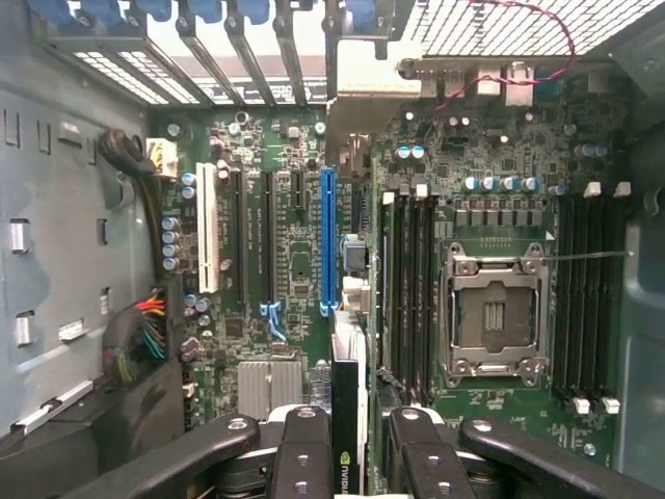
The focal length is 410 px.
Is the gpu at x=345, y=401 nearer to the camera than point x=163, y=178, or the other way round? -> The gpu at x=345, y=401
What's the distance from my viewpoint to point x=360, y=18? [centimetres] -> Around 16.3 centimetres
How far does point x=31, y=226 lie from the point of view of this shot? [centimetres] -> Around 17.1 centimetres
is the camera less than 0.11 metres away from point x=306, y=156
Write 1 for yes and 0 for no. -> 0
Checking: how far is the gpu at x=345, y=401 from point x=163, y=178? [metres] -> Around 0.210 metres
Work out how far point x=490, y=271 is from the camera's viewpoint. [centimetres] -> Around 28.0 centimetres
